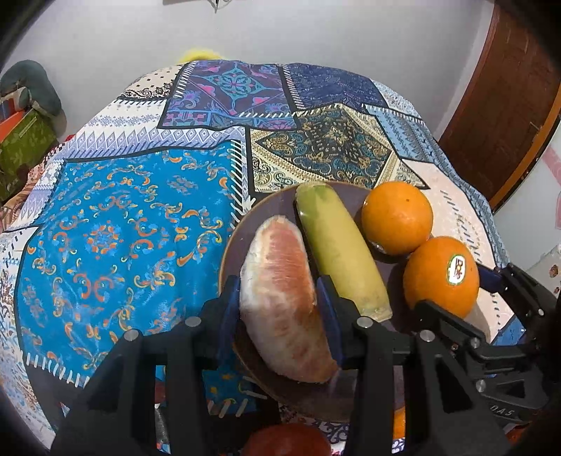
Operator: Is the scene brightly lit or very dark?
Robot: Brightly lit
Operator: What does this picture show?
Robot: A black robotic gripper reaches over a dark plate of fruit-like items, including a peeled pinkish piece, a long green-yellow piece and round orange ones, on a bed with a patchwork-patterned cover.
Operator: So how far away from us is the plate at x=242, y=225 in this picture (m)? Leave out the unit.
Robot: 0.154
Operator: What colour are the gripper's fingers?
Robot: The gripper's fingers are black.
Operator: How much distance separates the camera from the peeled pomelo segment at x=284, y=302 (m)? Leave out the unit.
Robot: 0.102
Operator: How distant is the point at x=420, y=132 from the plate at x=242, y=225 (m)? Leave out the unit.
Robot: 0.422
